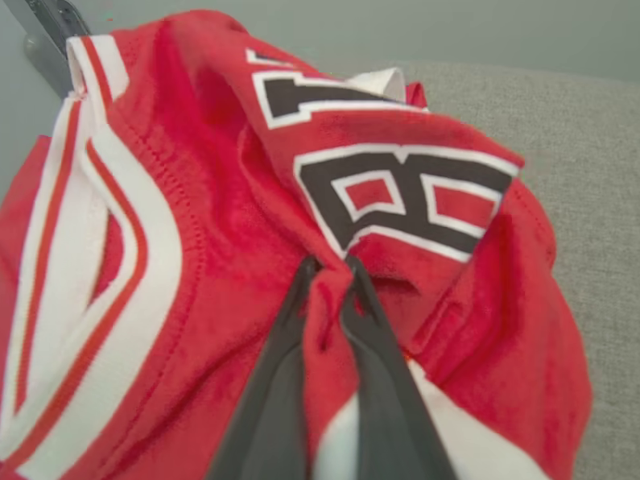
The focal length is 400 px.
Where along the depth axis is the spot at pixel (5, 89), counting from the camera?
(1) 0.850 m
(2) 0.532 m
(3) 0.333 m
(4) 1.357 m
2
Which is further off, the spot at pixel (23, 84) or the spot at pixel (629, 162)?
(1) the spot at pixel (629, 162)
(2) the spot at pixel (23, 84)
2
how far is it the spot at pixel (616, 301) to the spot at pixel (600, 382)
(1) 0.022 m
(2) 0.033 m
2
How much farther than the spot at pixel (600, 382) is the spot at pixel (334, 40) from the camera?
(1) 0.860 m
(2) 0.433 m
2
